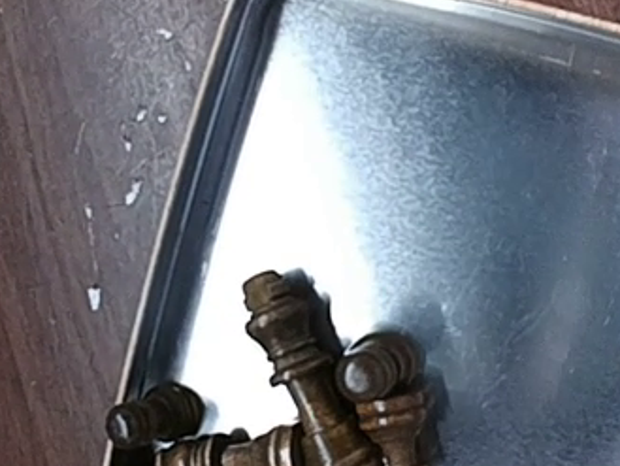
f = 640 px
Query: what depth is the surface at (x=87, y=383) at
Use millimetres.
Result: 178 millimetres
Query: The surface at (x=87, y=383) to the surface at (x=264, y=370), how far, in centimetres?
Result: 5.8 centimetres
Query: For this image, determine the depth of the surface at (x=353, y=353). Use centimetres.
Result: 13.8 centimetres
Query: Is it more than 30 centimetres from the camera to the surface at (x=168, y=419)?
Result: nope
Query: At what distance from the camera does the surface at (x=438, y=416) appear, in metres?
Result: 0.148 metres
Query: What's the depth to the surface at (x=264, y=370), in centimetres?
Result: 16.1 centimetres
